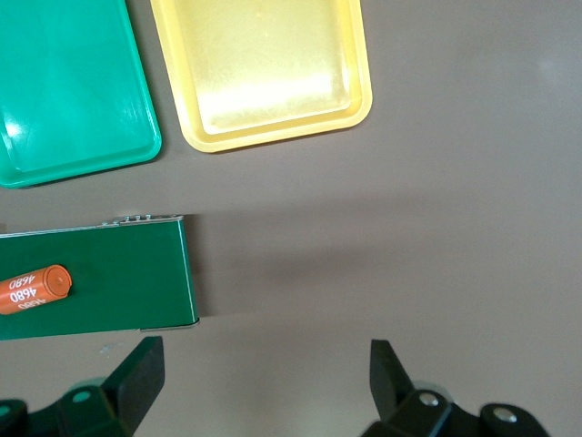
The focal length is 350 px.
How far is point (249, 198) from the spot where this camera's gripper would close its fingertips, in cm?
37.7

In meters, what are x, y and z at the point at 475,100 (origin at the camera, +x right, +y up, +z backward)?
(0.259, 0.170, -0.497)

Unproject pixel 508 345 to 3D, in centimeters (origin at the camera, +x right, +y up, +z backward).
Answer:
(35.7, -20.8, -57.8)

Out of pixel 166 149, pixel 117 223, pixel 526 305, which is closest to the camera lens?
pixel 117 223

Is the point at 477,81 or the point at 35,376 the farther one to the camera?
the point at 35,376

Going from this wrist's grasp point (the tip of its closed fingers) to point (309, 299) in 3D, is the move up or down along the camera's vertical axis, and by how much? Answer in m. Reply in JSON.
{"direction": "down", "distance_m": 0.067}

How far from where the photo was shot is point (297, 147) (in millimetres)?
509

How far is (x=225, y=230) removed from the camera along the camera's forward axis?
53.5cm

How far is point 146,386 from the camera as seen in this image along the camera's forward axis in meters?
0.13

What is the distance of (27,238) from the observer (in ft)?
1.53

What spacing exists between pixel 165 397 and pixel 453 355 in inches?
19.38

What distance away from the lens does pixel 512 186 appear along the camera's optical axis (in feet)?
1.72

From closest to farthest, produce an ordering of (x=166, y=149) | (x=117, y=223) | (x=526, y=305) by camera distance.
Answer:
1. (x=117, y=223)
2. (x=166, y=149)
3. (x=526, y=305)

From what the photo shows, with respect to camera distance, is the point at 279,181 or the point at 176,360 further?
the point at 176,360

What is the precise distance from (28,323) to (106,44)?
0.41 m

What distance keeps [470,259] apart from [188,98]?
484 mm

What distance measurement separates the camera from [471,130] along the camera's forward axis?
19.91 inches

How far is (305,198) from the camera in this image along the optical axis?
52.5cm

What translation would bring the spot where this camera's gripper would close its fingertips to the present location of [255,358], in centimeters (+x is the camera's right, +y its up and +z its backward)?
(-5.3, -16.9, -41.8)

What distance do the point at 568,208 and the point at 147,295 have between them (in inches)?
25.00

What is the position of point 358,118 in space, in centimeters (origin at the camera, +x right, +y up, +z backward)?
(8.9, 13.8, -47.9)

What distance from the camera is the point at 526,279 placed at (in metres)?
0.55

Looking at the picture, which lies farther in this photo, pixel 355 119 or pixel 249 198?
pixel 249 198

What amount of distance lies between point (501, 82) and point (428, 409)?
53.0 centimetres

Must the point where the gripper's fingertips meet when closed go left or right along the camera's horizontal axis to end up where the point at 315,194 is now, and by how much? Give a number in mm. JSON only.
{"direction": "right", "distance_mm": 43}

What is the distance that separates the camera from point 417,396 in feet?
0.35

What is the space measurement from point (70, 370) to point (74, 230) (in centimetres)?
27.8
